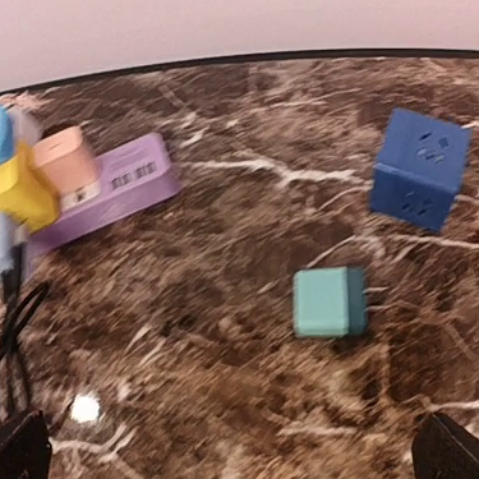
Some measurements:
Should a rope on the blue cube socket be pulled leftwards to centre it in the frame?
yes
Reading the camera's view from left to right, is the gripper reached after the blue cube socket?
no
